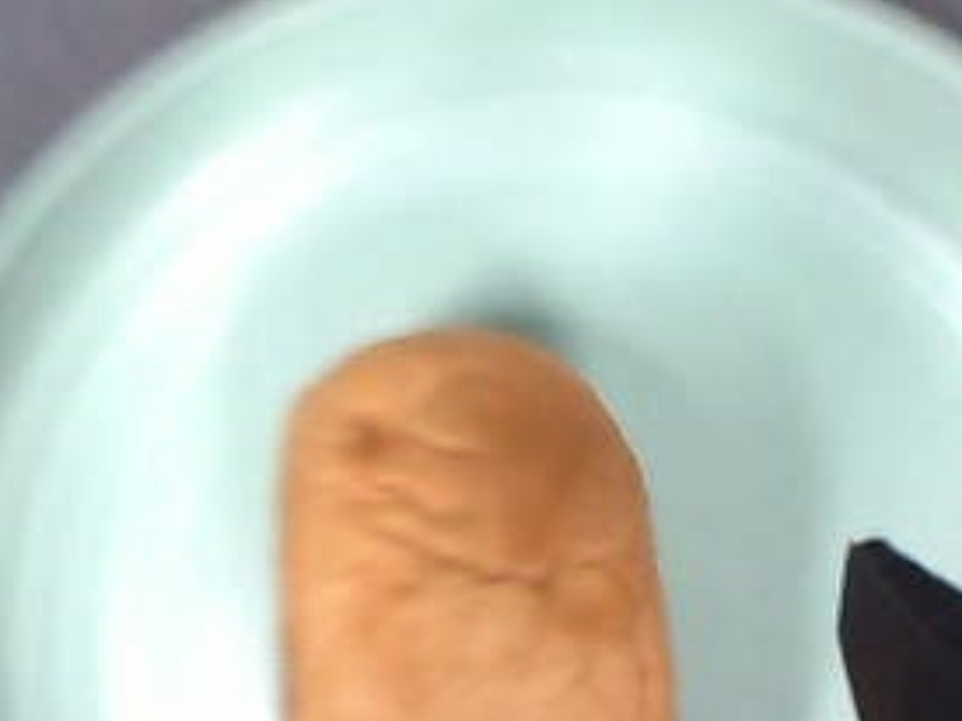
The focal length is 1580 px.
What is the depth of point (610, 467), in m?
0.203
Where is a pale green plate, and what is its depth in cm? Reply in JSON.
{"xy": [953, 257], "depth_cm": 22.8}
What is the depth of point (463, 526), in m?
0.192
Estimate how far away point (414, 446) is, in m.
0.199
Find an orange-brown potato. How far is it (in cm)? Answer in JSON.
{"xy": [477, 687], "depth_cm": 18.6}
